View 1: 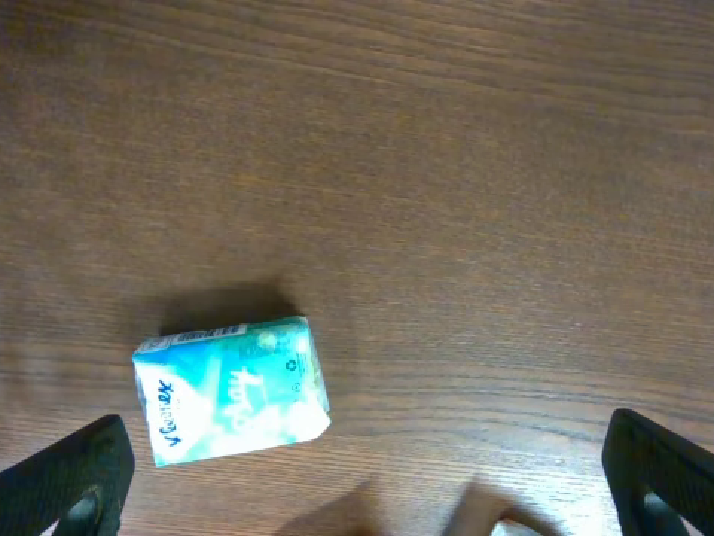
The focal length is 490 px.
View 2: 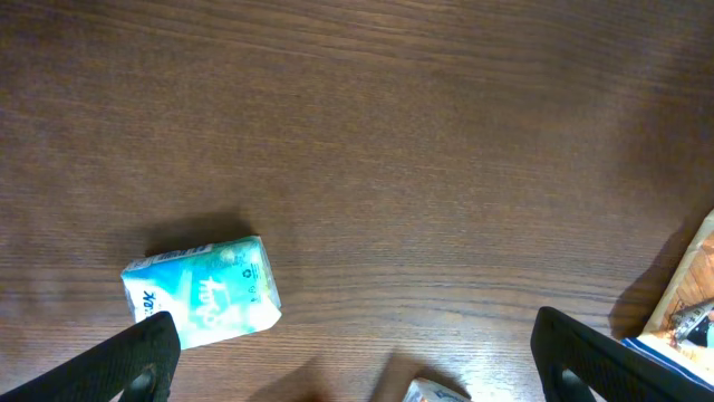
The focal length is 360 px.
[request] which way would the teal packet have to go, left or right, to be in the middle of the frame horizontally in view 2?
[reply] right
